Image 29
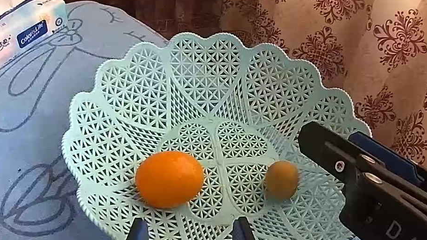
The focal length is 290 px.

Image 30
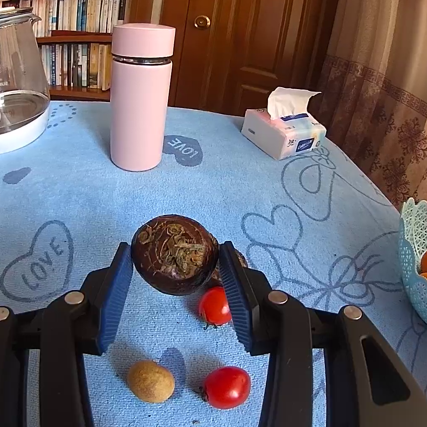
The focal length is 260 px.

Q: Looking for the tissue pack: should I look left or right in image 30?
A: right
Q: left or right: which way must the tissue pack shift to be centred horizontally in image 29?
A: right
